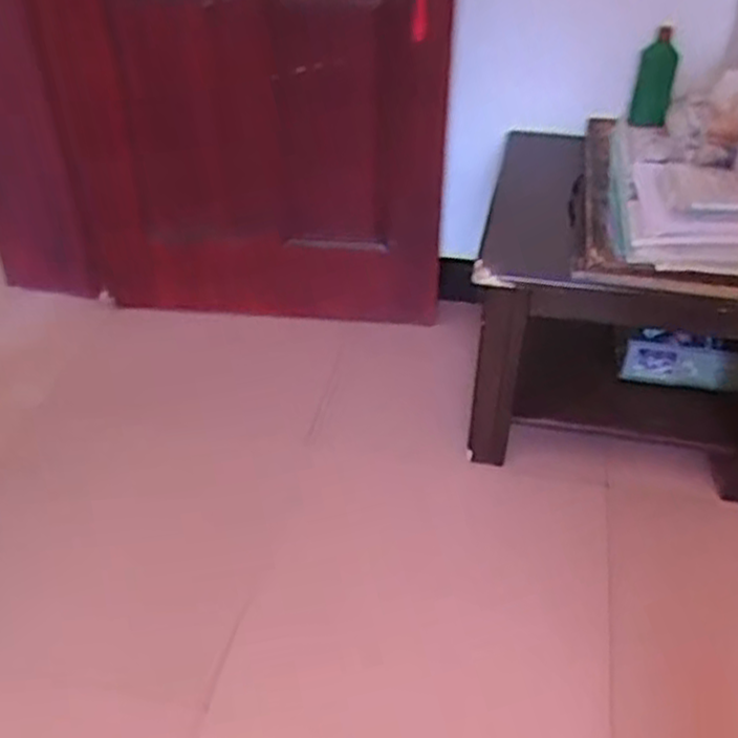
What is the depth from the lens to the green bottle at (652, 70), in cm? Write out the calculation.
Opposite edges: (667, 24), (644, 127)
Physical span across the view ≈ 18.9 cm
Apparent span = √((667 - 644)² + (127 - 24)²) = 106 px
Focal length ≈ 830 px
Distance from the camera = focal length · physical span / apparent span = 830 · 18.9 / 106 = 148.0 cm
